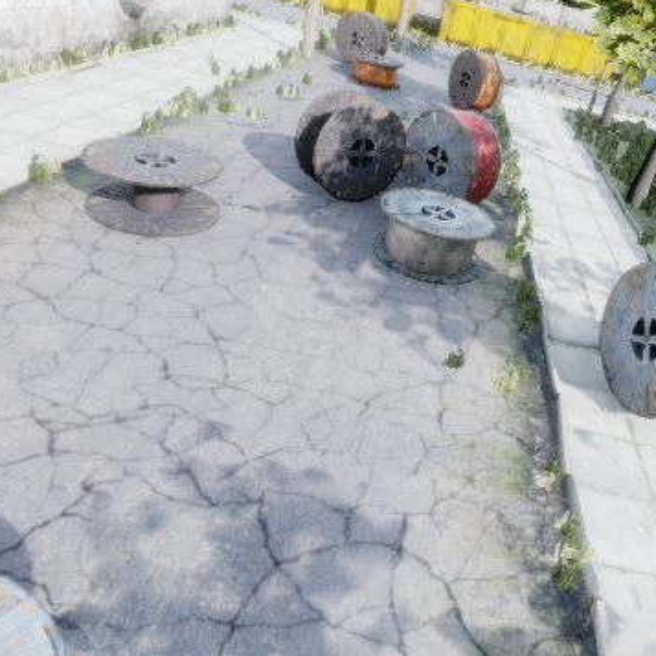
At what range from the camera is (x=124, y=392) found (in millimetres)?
6872

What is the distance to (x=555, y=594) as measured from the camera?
5.28 meters

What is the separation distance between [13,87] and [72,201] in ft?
20.1

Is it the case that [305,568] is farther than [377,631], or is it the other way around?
[305,568]

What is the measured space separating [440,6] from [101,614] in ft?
155

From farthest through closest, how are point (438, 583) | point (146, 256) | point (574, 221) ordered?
point (574, 221) > point (146, 256) > point (438, 583)

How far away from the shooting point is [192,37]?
73.8 feet

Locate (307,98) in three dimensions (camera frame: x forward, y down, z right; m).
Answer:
(18.74, -7.30, -0.51)

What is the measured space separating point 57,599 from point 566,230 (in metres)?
11.9

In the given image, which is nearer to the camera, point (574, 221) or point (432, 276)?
point (432, 276)

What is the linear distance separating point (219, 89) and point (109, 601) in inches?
597

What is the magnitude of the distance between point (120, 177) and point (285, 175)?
4.34 meters

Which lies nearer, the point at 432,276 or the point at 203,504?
the point at 203,504

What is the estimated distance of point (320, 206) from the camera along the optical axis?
11.8m

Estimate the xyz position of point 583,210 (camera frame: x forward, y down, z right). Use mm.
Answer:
(14350, -3087, 6707)

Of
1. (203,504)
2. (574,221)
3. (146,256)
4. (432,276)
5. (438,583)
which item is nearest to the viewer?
(438,583)

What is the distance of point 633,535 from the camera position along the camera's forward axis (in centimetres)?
590

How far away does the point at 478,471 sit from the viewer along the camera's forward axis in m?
6.44

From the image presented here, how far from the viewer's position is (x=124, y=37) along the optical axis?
19585 mm

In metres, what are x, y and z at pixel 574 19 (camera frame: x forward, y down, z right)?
(40.73, -23.24, 18.52)

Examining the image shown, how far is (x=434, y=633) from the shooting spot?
491 cm

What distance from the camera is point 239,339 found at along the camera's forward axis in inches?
311

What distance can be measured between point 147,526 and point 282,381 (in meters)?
2.32
